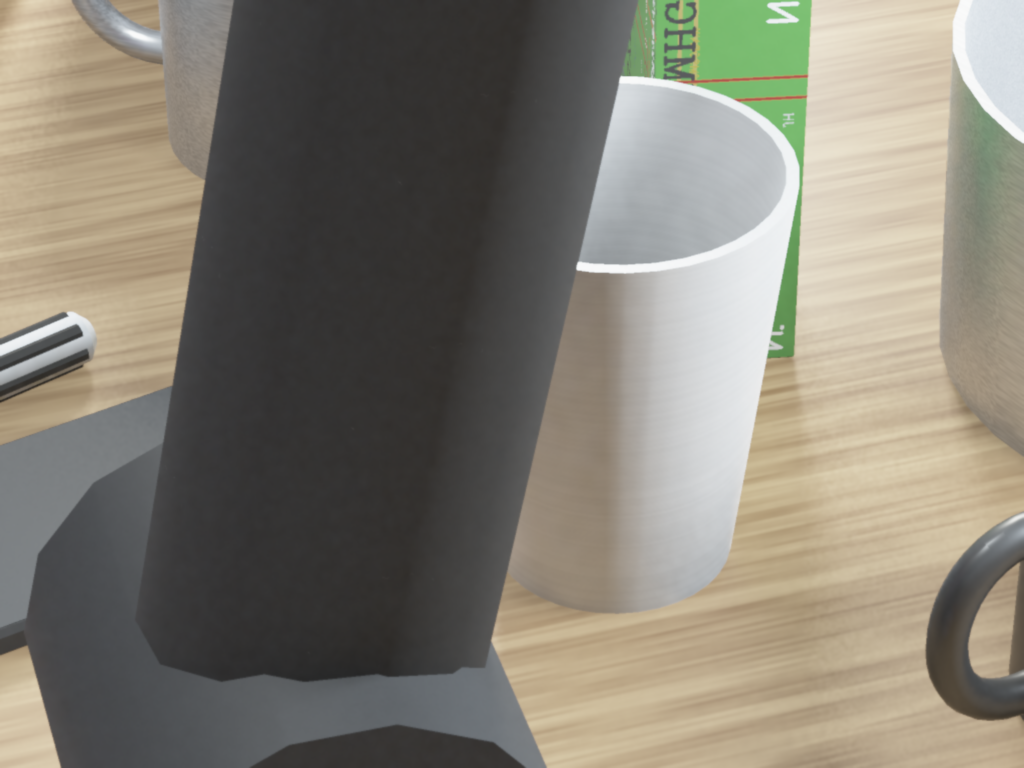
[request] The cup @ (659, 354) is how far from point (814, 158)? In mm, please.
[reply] about 244 millimeters
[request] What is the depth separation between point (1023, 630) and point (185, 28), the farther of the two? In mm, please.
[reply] about 180 millimeters
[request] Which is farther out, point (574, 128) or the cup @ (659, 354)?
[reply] the cup @ (659, 354)
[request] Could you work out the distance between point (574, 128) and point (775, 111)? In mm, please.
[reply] about 322 millimeters
